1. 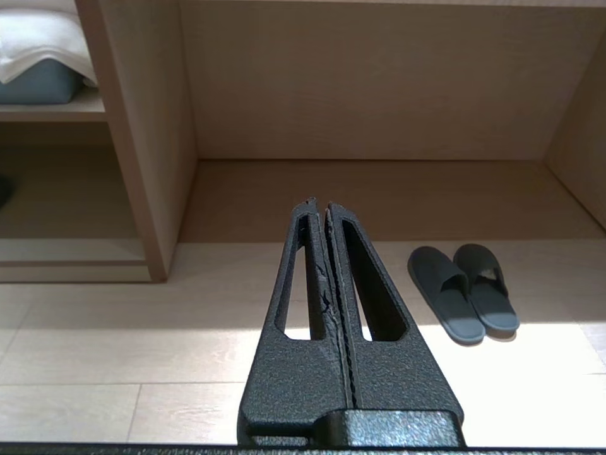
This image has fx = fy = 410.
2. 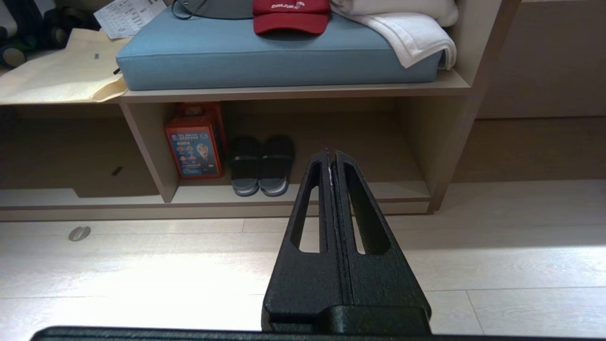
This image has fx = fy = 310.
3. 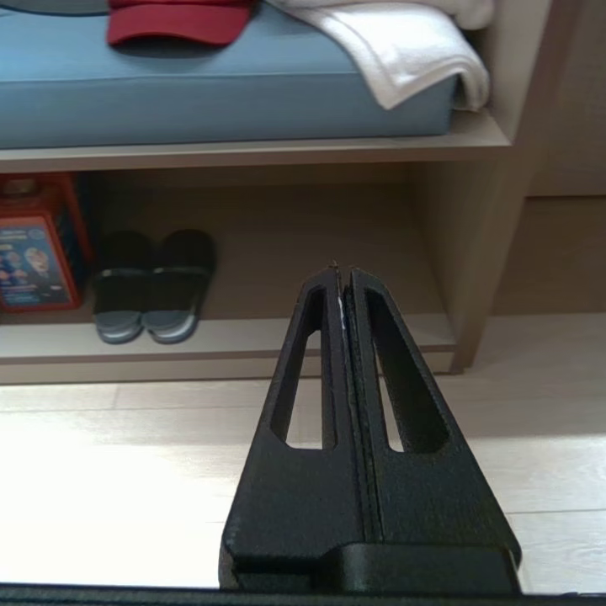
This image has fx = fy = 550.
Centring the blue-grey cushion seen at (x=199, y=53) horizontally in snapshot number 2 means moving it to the right.
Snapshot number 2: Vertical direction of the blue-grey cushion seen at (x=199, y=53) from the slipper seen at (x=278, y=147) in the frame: up
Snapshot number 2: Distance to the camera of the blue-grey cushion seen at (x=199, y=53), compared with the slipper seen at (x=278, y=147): closer.
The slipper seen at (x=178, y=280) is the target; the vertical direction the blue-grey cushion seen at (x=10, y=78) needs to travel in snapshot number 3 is down.
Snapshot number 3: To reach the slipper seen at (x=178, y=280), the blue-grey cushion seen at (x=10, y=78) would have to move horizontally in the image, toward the right.
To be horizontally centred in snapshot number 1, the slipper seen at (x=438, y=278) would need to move left.
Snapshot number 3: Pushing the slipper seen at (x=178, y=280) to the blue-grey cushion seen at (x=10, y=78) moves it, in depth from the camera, closer
